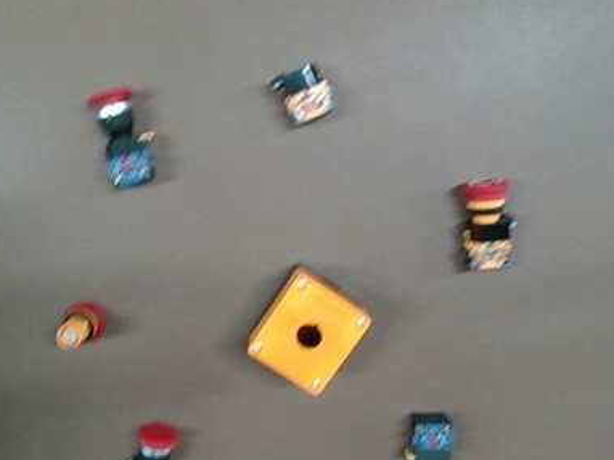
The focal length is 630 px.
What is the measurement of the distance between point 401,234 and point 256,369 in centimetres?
18.2

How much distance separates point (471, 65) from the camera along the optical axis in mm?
549

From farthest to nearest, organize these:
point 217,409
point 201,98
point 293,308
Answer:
1. point 217,409
2. point 201,98
3. point 293,308

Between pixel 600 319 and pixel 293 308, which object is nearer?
pixel 293 308

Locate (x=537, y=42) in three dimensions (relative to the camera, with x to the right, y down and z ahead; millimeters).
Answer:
(193, -156, 550)

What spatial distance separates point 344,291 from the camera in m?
0.57

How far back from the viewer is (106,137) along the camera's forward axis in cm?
53.9

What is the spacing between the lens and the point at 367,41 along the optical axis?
54.1 cm

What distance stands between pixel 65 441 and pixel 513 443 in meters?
0.43

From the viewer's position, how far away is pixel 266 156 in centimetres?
54.9

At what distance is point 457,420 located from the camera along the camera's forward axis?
1.938 feet

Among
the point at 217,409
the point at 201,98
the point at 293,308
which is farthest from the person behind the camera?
the point at 217,409

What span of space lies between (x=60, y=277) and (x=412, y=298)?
0.32 metres

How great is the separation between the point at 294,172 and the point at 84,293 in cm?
22.0

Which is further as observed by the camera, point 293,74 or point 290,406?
point 290,406

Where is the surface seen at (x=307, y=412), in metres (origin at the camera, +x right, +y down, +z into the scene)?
(0.000, 0.173, 0.582)

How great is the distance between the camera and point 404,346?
57.8cm

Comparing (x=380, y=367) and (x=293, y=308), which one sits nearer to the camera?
(x=293, y=308)

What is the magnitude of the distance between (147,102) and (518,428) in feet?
1.50

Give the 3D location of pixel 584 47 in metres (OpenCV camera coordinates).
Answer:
(0.232, -0.152, 0.552)

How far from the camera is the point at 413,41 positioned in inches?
21.40

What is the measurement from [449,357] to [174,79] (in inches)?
13.83

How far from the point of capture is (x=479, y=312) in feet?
1.90
